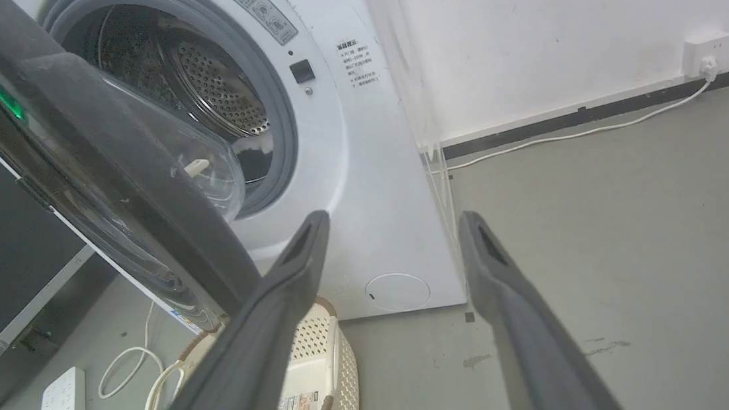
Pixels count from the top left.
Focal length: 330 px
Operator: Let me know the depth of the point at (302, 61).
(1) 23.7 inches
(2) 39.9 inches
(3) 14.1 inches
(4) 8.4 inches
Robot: (3)
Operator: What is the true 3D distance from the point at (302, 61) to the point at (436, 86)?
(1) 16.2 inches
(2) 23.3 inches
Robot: (2)
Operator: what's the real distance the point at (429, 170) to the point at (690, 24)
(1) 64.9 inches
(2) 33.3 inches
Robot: (2)
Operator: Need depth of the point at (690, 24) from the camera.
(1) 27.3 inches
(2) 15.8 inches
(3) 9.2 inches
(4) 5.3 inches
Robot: (1)
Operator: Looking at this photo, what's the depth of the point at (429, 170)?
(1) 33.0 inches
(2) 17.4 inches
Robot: (2)
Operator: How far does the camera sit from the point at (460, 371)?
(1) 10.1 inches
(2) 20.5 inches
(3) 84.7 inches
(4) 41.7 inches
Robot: (2)
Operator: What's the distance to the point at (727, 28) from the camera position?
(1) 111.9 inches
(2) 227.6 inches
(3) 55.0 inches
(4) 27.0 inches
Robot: (4)
